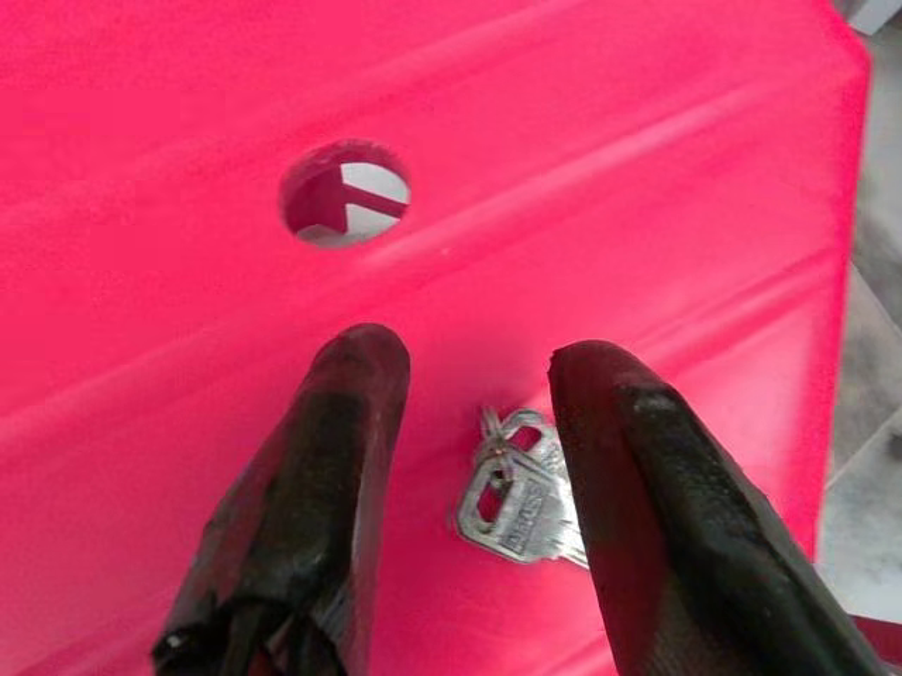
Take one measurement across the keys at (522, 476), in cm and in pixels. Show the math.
Physical span ~ 2.9 cm
Opposite edges: (522, 409), (522, 562)
Span in pixels = 562 - 409 = 153 px
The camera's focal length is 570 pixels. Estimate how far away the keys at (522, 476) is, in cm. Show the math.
Distance = focal length * physical span / span in pixels = 570 * 2.9 / 153 = 10.8 cm
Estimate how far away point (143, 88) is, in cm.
12.8
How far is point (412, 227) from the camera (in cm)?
12.7
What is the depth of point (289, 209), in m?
0.127
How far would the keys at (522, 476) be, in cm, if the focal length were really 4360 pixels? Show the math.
Distance = focal length * physical span / span in pixels = 4360 * 2.9 / 153 = 82.6 cm
